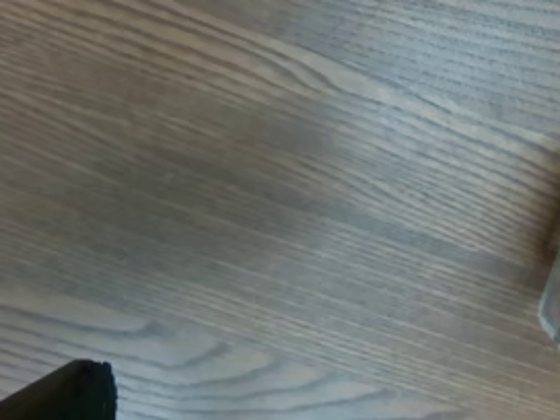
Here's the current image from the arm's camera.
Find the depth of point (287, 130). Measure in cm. approximately 35.0 centimetres
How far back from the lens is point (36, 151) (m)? approximately 0.354 metres
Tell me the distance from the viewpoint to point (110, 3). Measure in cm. approximately 33.7 centimetres
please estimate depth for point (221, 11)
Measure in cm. approximately 33.7 centimetres
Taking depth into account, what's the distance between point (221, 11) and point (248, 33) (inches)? approximately 0.7 inches
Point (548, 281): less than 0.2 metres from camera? nope
